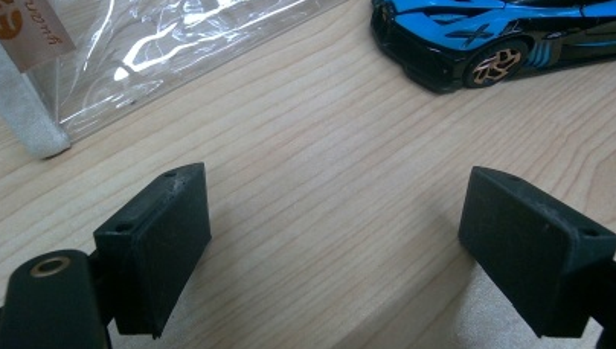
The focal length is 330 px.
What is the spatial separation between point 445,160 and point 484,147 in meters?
0.016

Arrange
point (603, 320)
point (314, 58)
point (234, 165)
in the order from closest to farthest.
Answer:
point (603, 320), point (234, 165), point (314, 58)

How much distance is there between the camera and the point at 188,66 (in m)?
0.134

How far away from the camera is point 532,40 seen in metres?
0.116

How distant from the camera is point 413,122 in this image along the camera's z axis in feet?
0.399

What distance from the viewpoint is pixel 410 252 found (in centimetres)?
10.1

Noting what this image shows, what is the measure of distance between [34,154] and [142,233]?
0.270 ft

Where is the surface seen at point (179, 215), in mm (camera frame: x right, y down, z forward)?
(-29, 9, 74)

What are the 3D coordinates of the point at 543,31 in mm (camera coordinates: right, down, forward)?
(82, -50, 115)

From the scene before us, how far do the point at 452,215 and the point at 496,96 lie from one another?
5.5 centimetres

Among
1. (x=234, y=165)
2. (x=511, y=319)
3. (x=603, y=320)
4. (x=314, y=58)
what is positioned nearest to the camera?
(x=603, y=320)

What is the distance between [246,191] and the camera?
0.359ft

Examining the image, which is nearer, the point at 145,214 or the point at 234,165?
the point at 145,214

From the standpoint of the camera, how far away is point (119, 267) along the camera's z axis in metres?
0.060

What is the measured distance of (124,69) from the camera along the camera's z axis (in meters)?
0.133

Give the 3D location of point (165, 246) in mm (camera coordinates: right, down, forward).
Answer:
(-30, 15, 69)

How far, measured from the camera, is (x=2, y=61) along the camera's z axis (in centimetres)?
8.8

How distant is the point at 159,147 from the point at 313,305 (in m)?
0.075

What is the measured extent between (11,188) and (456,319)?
0.147 meters

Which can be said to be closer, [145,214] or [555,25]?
[145,214]

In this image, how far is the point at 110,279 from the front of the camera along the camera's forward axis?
61 mm

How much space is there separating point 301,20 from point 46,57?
0.095 meters

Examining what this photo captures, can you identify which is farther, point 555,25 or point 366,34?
point 366,34
